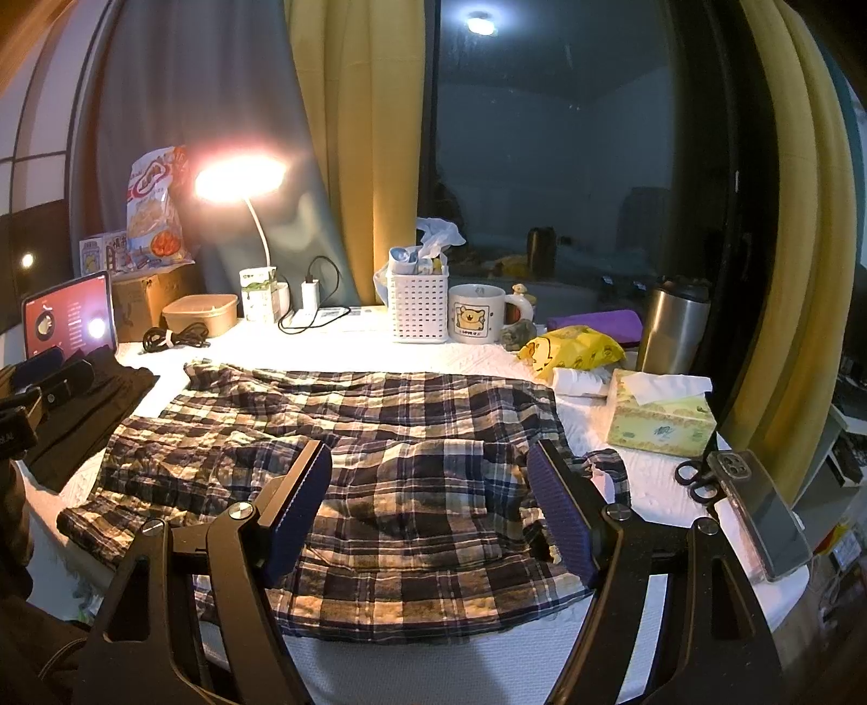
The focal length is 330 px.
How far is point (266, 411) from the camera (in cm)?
33.3
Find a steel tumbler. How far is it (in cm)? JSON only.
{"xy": [672, 331], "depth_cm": 31.6}
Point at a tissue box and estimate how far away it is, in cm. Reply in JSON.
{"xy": [659, 421], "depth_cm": 26.9}
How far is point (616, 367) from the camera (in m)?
0.435
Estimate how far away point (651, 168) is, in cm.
74.0
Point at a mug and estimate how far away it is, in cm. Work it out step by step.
Position in the image: (477, 315)
Edge pixels: (448, 313), (532, 313)
Apparent size = 532 - 448 = 84 px
Actual size: about 14.4 cm
Distance from the camera = focal length * actual size / apparent size = 330 * 14.4 / 84 = 56.6 cm
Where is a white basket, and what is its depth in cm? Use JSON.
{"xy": [418, 307], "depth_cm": 52.7}
